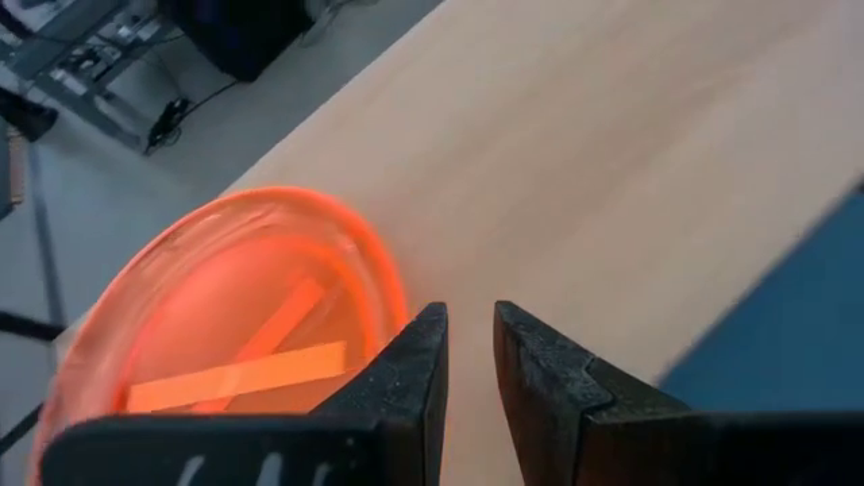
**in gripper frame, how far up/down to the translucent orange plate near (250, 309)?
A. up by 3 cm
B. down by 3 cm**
B. down by 3 cm

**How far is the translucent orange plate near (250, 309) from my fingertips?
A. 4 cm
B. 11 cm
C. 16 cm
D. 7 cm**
B. 11 cm

